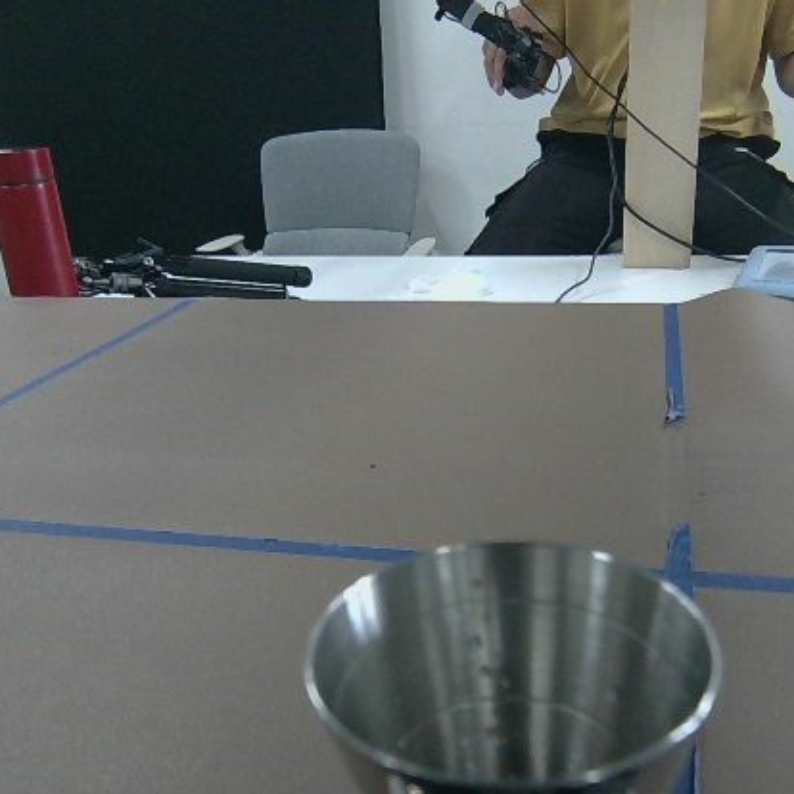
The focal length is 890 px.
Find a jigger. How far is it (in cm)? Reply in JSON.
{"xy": [511, 695], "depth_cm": 12.8}
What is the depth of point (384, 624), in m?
0.122
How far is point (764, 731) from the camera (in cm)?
25.7
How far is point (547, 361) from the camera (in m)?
0.576
